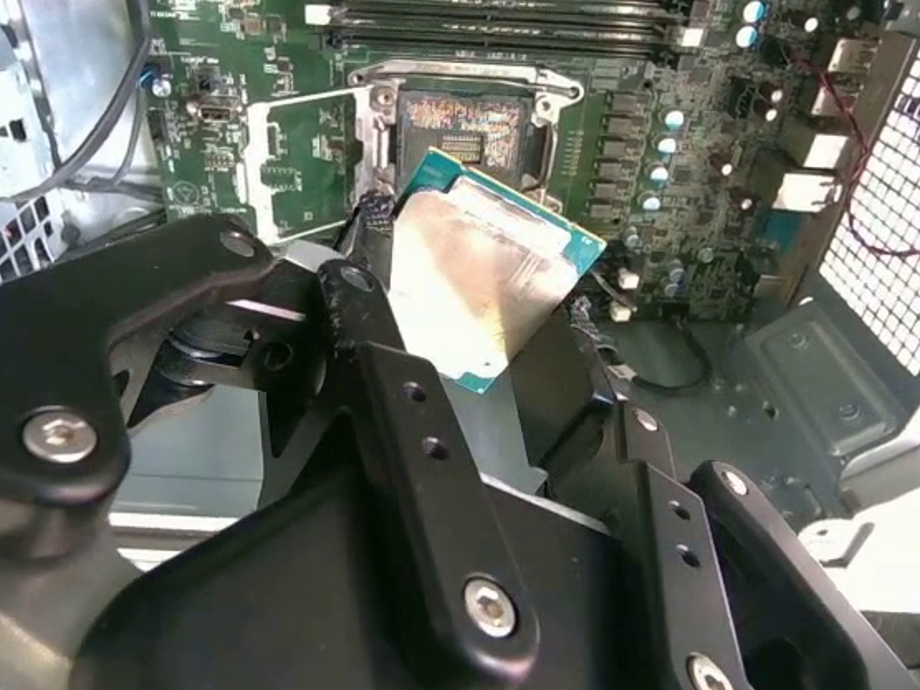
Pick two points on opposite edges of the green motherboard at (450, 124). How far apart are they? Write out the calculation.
True size ≈ 28.4 cm
Edges: (149, 124), (780, 124)
Apparent size = 780 - 149 = 631 px
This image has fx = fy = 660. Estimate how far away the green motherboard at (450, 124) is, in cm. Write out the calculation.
Distance from the camera = focal length · true size / apparent size = 660 · 28.4 / 631 = 29.7 cm
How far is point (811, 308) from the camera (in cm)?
29.1
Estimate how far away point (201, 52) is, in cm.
28.0
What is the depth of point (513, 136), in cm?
29.4
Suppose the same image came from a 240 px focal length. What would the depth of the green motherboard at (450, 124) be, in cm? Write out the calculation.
Distance from the camera = focal length · true size / apparent size = 240 · 28.4 / 631 = 10.8 cm
